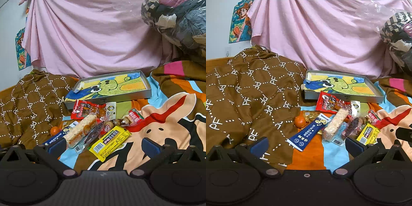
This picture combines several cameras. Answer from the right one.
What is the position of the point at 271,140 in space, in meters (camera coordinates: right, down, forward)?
(-0.087, 0.088, 0.259)

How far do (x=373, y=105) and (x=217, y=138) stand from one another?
0.53 meters

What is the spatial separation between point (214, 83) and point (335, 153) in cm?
38.8

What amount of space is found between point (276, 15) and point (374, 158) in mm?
777

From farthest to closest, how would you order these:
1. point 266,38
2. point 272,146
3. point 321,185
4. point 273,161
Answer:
1. point 266,38
2. point 272,146
3. point 273,161
4. point 321,185

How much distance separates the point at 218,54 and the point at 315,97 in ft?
2.83

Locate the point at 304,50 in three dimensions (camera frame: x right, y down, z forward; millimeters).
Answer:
(-24, -294, 619)

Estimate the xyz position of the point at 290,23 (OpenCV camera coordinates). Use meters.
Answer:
(-0.100, -0.451, 0.557)

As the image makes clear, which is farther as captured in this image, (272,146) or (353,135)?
(353,135)

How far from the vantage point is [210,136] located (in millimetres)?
159

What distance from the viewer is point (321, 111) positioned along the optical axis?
0.41 metres

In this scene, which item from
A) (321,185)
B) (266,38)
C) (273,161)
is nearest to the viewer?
(321,185)

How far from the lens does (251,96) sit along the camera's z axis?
341 mm

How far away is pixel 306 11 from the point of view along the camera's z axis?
0.56 metres

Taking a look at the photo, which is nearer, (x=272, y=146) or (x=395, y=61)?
(x=272, y=146)

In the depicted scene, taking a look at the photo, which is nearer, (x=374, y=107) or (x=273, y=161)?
(x=273, y=161)

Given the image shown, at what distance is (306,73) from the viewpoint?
0.60m

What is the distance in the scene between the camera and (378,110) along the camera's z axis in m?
0.42

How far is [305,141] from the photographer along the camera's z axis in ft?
0.92

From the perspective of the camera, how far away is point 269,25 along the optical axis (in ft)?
1.84

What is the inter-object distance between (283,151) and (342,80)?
0.52m

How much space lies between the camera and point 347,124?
13.99 inches

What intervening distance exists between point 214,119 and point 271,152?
0.486 ft
